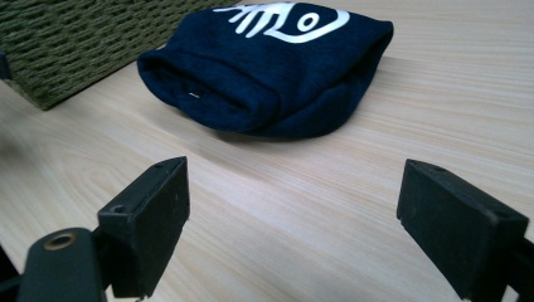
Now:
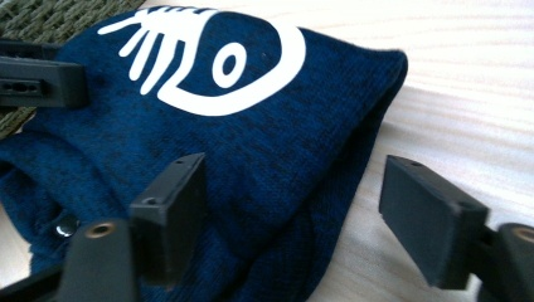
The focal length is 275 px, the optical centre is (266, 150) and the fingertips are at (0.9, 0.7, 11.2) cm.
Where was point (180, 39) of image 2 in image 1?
[275, 13]
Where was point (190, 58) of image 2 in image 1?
[283, 20]
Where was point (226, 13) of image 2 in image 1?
[304, 3]
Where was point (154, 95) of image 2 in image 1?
[258, 35]
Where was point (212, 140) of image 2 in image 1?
[298, 51]
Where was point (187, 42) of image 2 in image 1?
[280, 13]
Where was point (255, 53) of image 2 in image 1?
[324, 15]
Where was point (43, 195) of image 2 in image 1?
[176, 81]
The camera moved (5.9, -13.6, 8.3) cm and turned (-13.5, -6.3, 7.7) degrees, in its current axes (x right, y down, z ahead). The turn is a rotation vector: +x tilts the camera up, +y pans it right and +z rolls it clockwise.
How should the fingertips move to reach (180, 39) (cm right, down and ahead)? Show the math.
In image 1: (275, 13)
Lens distortion: small
Without the rotation = (275, 13) rotated by (13.5, 6.3, -7.7) degrees = (283, -84)
Disparity in y = -84 - 39 = -123 px
Pixels from centre = -84 - 150 = -234 px
Depth = (focal length * move down - pixels from centre * move ahead) / disparity = (275 * (-13.6) - (-234) * 8.3) / (-123) = (-3740 - (-1942.2)) / (-123) = -1797.8 / (-123) = 14.6 cm
Right of the camera = (x - centre x) * depth / focal length = (180 - 266) * 14.6 / 275 = -4.6 cm
Down from the camera = (y - centre y) * depth / focal length = (39 - 150) * 14.6 / 275 = -5.9 cm
Offset = (right, down, depth) - fingertips = (-4.6, -5.9, 14.6) - (0.9, 0.7, 11.2) = (-5.5, -6.6, 3.4) cm
Would the fingertips close on that exact spot? no
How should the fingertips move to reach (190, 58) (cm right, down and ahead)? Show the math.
In image 1: (283, 20)
Lens distortion: small
Without the rotation = (283, 20) rotated by (13.5, 6.3, -7.7) degrees = (293, -77)
Disparity in y = -77 - 58 = -135 px
Pixels from centre = -77 - 150 = -227 px
Depth = (focal length * move down - pixels from centre * move ahead) / disparity = (275 * (-13.6) - (-227) * 8.3) / (-135) = (-3740 - (-1884.1)) / (-135) = -1855.9 / (-135) = 13.7 cm
Right of the camera = (x - centre x) * depth / focal length = (190 - 266) * 13.7 / 275 = -3.8 cm
Down from the camera = (y - centre y) * depth / focal length = (58 - 150) * 13.7 / 275 = -4.6 cm
Offset = (right, down, depth) - fingertips = (-3.8, -4.6, 13.7) - (0.9, 0.7, 11.2) = (-4.7, -5.3, 2.5) cm
Would the fingertips close on that exact spot? no
